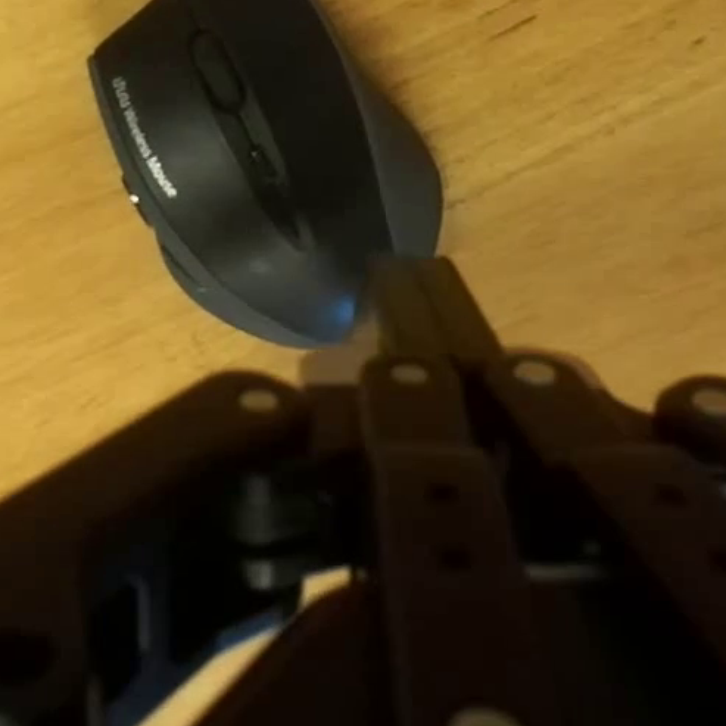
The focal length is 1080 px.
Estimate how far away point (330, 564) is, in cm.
12.8
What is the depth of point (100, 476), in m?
0.106
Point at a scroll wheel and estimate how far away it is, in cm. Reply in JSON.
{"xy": [209, 50], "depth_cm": 24.3}
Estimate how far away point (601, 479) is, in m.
0.100
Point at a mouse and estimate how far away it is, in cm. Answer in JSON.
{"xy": [282, 183], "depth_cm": 24.7}
